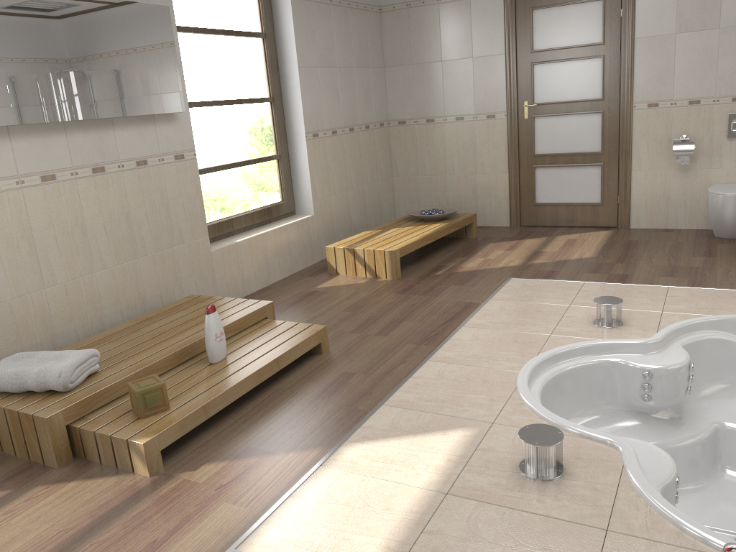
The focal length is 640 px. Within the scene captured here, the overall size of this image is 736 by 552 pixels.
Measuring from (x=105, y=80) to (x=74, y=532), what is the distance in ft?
7.51

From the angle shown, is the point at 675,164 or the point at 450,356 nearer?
the point at 450,356

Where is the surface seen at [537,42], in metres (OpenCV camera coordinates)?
(1.48, -2.04, 5.56)

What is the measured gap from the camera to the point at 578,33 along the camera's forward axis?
5394 millimetres

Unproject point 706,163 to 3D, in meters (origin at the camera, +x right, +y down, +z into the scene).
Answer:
(2.75, -0.91, 5.18)

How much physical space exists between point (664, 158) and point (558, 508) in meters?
4.19

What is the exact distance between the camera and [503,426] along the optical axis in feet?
8.16

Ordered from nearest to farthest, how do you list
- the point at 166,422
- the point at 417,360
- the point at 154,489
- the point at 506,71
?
the point at 154,489 < the point at 166,422 < the point at 417,360 < the point at 506,71

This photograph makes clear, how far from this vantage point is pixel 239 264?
14.7 ft

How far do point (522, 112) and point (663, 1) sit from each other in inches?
54.1

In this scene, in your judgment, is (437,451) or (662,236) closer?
(437,451)

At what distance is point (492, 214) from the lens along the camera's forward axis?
6.14 m

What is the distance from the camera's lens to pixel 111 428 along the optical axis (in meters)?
2.45

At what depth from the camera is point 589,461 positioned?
2208mm

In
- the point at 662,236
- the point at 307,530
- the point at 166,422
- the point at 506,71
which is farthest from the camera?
the point at 506,71

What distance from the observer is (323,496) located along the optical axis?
2145 mm

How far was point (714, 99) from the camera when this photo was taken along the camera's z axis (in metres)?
5.03

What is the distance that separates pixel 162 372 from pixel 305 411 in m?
0.71

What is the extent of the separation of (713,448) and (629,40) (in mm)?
3482

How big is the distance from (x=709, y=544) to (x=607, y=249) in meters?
3.45

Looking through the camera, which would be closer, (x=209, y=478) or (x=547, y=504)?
(x=547, y=504)

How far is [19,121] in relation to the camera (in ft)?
9.66

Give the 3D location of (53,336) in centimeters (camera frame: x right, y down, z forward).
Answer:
(-160, 31, 324)
